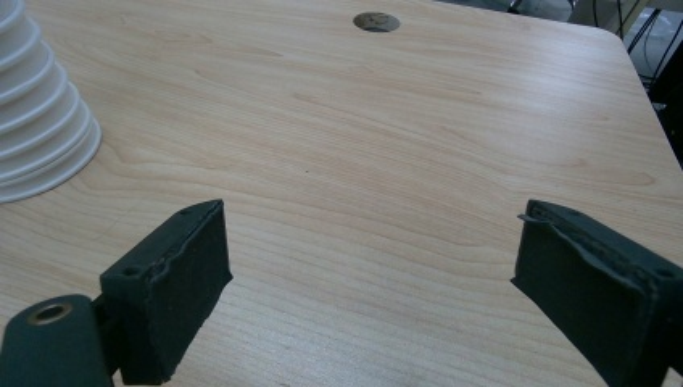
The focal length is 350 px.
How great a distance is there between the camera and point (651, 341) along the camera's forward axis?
61 millimetres

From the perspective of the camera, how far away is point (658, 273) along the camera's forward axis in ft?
0.20

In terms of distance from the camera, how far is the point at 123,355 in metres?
0.07

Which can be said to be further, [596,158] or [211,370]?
[596,158]

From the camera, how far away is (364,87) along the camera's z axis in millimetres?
280

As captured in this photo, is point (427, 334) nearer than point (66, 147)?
Yes

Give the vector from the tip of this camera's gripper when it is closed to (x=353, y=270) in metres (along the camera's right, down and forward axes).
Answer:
(-0.002, 0.029, 0.062)

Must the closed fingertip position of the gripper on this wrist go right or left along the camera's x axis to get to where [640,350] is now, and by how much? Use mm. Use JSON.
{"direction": "right", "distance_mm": 44}

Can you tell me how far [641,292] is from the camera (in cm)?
6.0

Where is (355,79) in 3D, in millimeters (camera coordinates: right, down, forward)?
(13, -94, 287)

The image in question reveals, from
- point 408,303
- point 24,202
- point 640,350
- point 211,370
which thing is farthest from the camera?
point 24,202

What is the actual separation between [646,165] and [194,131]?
30.5 centimetres

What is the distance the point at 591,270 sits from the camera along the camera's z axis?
7.0 centimetres

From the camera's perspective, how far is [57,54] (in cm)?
30.1

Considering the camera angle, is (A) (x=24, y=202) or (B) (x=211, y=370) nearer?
(B) (x=211, y=370)

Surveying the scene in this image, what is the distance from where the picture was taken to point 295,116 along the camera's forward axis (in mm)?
253

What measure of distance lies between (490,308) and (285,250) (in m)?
0.10

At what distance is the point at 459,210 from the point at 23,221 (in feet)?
0.79

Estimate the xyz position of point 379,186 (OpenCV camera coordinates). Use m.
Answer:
(0.024, -0.005, 0.211)

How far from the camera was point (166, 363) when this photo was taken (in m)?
0.07

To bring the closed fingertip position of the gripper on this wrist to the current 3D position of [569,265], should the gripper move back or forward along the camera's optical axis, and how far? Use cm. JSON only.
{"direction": "back", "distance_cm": 3.7}

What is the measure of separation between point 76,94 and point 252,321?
17.8 cm

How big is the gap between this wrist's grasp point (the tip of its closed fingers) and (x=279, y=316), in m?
0.07

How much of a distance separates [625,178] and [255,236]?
0.768 ft

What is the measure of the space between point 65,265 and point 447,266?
7.46 inches

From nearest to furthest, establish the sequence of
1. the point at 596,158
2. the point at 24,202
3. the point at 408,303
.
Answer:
1. the point at 408,303
2. the point at 24,202
3. the point at 596,158

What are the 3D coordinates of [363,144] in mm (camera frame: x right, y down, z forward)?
(16, -34, 235)
